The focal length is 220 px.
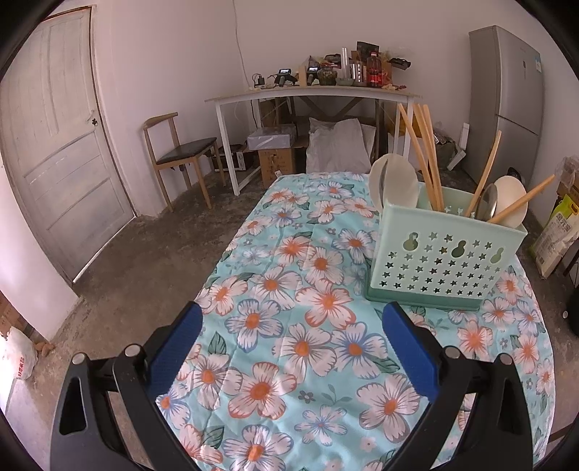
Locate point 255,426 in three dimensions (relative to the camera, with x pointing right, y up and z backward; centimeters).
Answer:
(-3.4, -18.0, -16.2)

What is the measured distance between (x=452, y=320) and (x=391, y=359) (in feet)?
0.356

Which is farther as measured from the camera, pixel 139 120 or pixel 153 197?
pixel 153 197

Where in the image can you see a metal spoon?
(487, 203)

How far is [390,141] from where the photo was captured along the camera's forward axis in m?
1.570

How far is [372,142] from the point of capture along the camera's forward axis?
4.923 feet

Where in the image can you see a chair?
(177,152)

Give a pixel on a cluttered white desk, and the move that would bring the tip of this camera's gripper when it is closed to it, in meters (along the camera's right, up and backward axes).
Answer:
(311,91), offset (0.115, 0.825, -0.824)

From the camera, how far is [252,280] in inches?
11.36

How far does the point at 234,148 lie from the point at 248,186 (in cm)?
53.4

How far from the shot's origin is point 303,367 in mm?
208

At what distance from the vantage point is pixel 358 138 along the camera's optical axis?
1.481 m

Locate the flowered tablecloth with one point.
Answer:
(290,326)

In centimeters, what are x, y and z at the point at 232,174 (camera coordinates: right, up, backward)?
(-40.2, 48.9, -147.8)

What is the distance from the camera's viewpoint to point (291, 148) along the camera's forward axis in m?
1.397

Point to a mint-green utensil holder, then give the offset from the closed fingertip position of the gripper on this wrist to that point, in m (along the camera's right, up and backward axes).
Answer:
(445, 254), offset (0.167, 0.024, -0.066)

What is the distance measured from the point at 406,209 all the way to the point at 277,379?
0.210m

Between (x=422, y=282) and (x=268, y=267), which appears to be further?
(x=268, y=267)

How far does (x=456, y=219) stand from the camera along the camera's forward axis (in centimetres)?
16.8

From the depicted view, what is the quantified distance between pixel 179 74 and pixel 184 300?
175.9cm

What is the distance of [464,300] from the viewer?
22.7 cm

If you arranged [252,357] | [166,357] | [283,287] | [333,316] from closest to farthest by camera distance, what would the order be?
[166,357] < [252,357] < [333,316] < [283,287]
